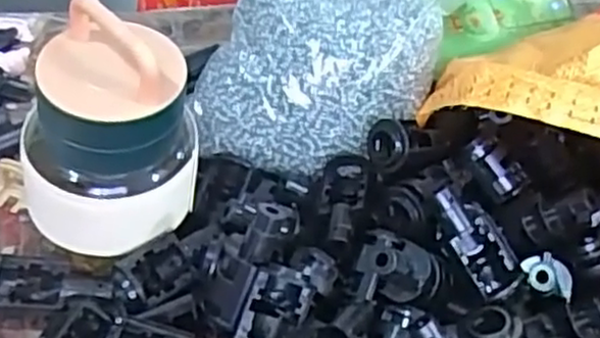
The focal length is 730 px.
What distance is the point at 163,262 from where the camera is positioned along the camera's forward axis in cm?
35.8

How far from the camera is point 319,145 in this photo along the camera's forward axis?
37.9 cm

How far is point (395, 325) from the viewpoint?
320 mm

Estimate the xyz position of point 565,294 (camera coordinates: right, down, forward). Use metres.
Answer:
(0.127, 0.059, 0.349)

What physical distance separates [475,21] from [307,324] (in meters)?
0.25

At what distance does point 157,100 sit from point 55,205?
0.07 m

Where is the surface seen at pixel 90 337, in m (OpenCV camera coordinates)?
(-0.092, 0.073, 0.341)

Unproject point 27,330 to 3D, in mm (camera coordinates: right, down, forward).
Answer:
(-122, 71, 348)

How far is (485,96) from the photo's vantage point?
341mm

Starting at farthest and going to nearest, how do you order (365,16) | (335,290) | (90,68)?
(365,16) → (335,290) → (90,68)

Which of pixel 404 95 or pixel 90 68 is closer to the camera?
pixel 90 68

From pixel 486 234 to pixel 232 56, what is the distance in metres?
0.16

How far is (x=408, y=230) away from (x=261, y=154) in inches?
3.58

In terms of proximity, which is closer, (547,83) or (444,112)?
(547,83)

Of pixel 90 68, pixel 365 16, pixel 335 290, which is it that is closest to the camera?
pixel 90 68

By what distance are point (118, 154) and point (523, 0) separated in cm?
31.0

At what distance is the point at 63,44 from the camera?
31.4cm

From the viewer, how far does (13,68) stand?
415 mm

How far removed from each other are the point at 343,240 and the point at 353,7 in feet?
0.40

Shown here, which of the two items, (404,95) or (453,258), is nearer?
(453,258)

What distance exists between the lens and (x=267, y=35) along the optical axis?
0.37 m

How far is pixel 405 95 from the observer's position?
1.253 ft

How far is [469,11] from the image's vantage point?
469 mm
